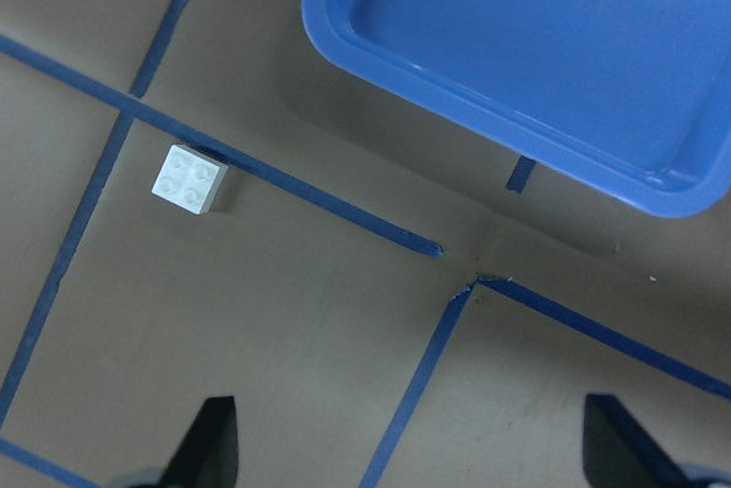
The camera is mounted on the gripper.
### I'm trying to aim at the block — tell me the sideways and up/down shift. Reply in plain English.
0.113 m to the left and 0.052 m up in the gripper frame.

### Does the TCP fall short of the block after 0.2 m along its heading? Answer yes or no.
no

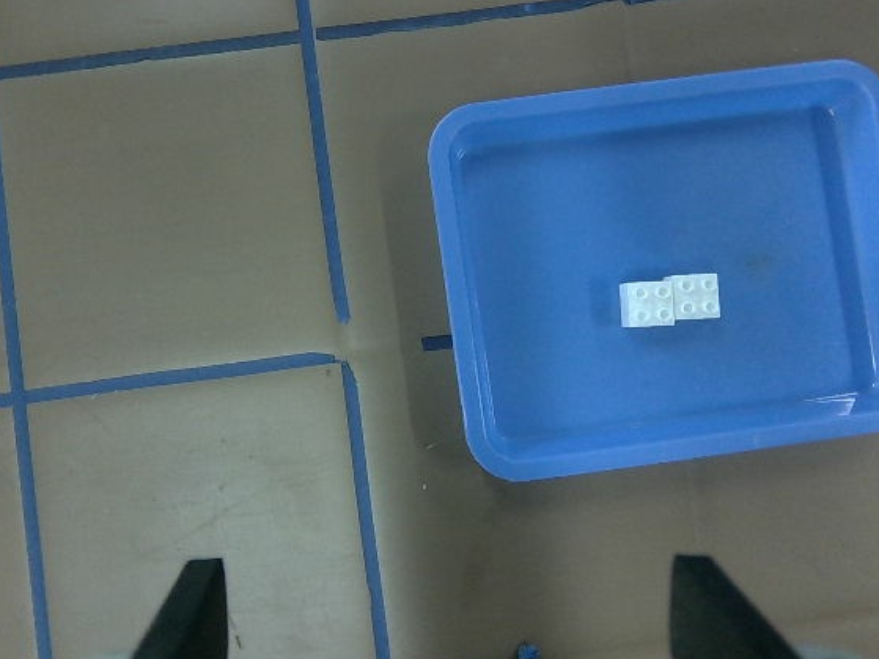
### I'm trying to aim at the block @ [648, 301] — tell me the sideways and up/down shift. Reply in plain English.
0.167 m to the right and 0.021 m up in the gripper frame.

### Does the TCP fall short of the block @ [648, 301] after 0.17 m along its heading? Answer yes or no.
yes

